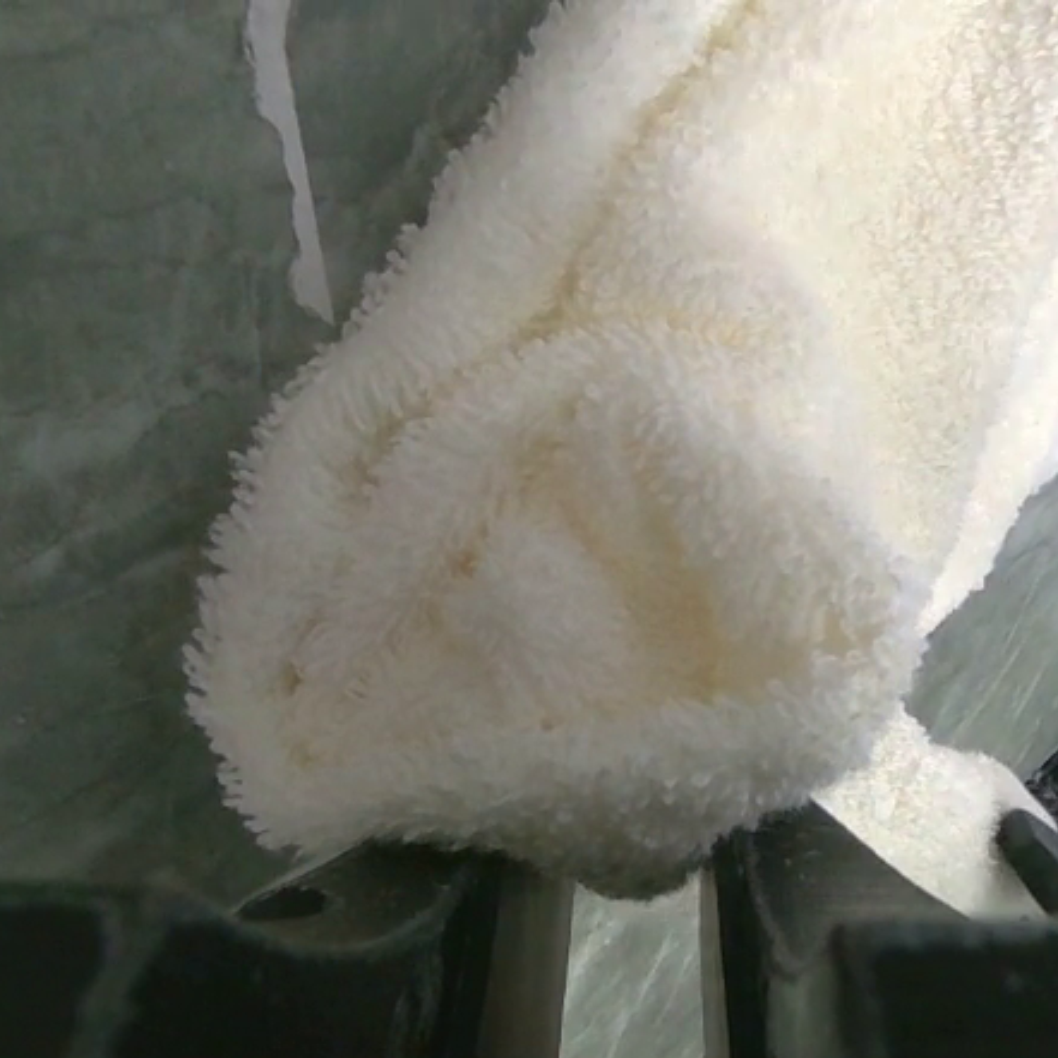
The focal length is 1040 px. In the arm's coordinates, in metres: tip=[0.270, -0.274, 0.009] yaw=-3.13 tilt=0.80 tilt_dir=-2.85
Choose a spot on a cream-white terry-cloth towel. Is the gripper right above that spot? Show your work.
Cream-white terry-cloth towel: pixel (588, 538)
Spot straight below the gripper: (589, 666)
Gap right in the picture: about -0.022 m
Gap up in the picture: about 0.051 m
Picture right, in the arm's axes = (cos(yaw), sin(yaw)) = (cos(-3.13), sin(-3.13)) = (-1.000, -0.012)
Picture up, in the arm's axes = (-sin(yaw), cos(yaw)) = (0.012, -1.000)
Move = gap right * picture right + gap up * picture up = -0.022 * (-1.000, -0.012) + 0.051 * (0.012, -1.000) = (0.023, -0.051) m
New position = tip + move = (0.270, -0.274) + (0.023, -0.051) = (0.293, -0.325) m
Distance to move = sqrt(0.023^2 + (-0.051)^2) = 0.056 m
Lined up (within 0.02 m)? 0.056 >= 0.02, so no
